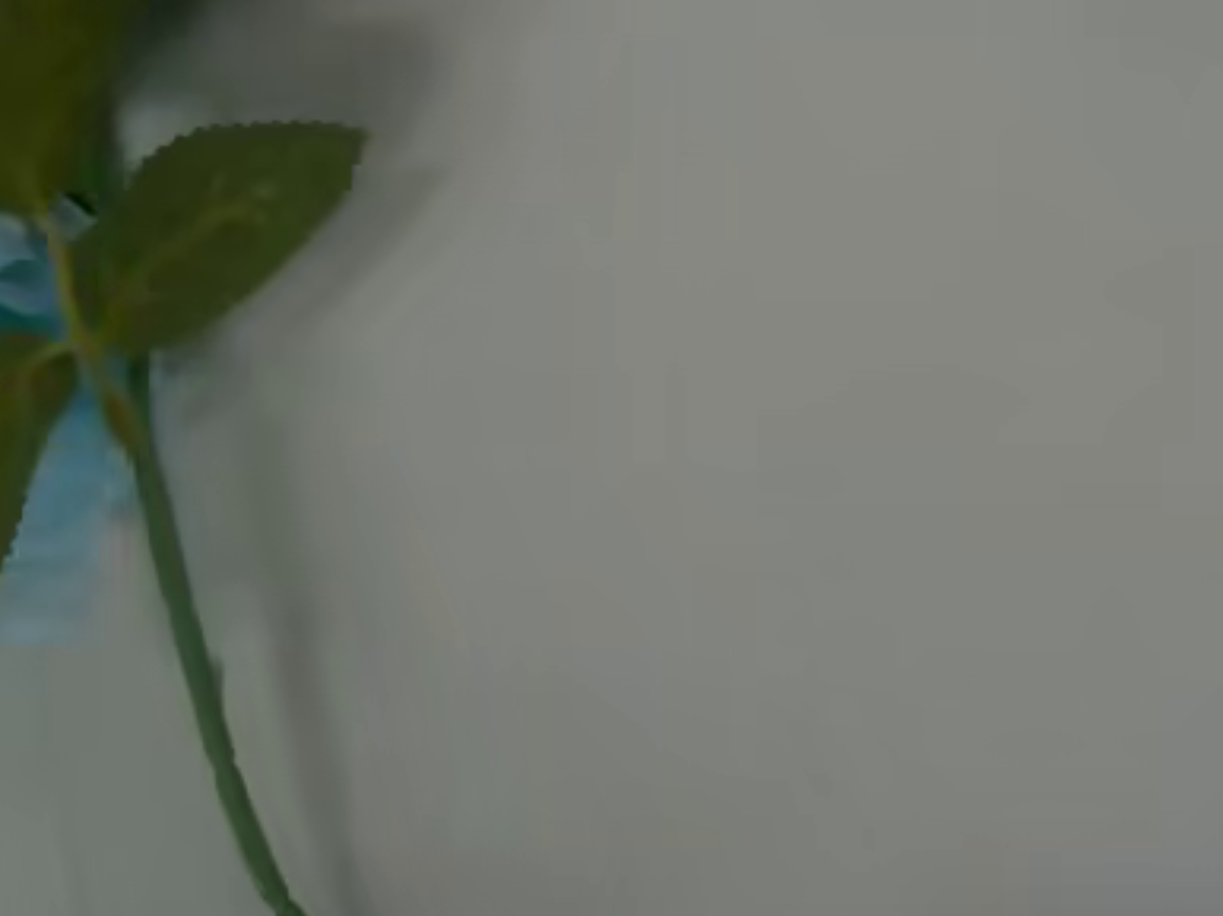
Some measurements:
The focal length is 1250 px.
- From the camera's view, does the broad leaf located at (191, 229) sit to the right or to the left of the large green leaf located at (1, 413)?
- Right.
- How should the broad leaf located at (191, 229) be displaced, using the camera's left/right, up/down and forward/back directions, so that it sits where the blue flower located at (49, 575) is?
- Left 0.051 m, down 0.064 m and forward 0.050 m.
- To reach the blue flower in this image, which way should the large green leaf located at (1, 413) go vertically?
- Down.
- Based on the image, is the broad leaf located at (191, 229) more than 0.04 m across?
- No.
